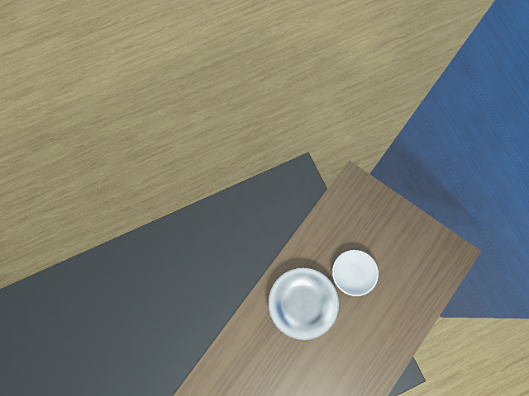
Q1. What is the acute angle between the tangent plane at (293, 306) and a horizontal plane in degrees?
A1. 0 deg

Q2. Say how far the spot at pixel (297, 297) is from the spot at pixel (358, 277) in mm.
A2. 148 millimetres

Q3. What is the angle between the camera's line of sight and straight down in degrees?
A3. 14 deg

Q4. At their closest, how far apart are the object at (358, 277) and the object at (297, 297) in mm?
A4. 10 millimetres

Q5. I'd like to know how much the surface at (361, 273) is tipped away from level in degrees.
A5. 2 deg

